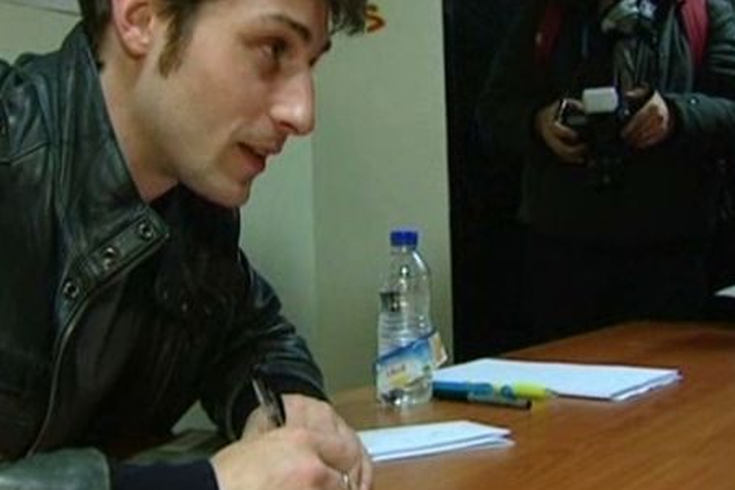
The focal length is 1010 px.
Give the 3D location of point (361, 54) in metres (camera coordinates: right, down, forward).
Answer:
(-0.02, -0.52, 2.77)

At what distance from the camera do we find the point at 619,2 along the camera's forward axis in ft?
7.09

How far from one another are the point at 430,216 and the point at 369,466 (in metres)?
1.90

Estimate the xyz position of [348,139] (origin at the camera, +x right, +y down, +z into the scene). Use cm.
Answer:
(-5, -29, 281)

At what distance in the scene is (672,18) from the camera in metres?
2.17

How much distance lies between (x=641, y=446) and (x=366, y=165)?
1.87m

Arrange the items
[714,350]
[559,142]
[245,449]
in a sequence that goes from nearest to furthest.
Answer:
[245,449] → [714,350] → [559,142]

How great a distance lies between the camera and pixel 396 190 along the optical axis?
277cm

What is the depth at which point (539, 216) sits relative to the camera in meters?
2.31

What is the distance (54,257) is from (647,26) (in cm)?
166

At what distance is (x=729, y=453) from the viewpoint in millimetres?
957

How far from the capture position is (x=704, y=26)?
7.12 ft

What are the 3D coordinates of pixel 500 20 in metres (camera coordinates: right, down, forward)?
(0.35, -0.60, 2.69)

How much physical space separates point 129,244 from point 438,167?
6.33 ft

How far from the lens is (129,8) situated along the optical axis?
89 centimetres

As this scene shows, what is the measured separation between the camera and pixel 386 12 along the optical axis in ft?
8.97

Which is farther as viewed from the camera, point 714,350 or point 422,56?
point 422,56

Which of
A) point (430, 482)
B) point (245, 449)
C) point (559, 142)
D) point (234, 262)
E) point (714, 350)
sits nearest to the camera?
point (245, 449)

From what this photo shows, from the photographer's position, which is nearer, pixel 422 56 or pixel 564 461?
pixel 564 461

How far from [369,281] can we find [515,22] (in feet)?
2.68

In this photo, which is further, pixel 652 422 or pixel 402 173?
pixel 402 173

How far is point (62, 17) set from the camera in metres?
1.97

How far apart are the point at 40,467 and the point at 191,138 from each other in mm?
359
